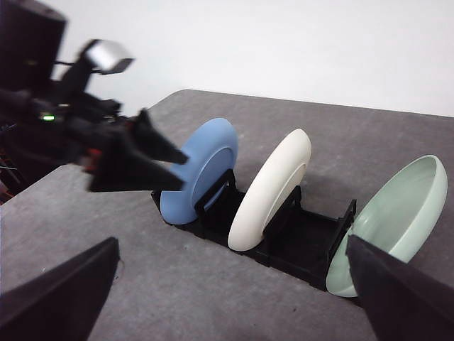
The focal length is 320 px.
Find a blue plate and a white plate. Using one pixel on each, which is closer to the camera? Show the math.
Blue plate: at (210, 148), depth ≈ 48.6 cm
White plate: at (282, 172), depth ≈ 39.6 cm
Comparison: 39.6 < 48.6
Closer to the camera: white plate
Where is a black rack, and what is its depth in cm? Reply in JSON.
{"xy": [301, 241], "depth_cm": 50.7}
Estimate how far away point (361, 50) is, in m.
0.697
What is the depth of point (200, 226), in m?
0.548
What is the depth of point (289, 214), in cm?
52.7
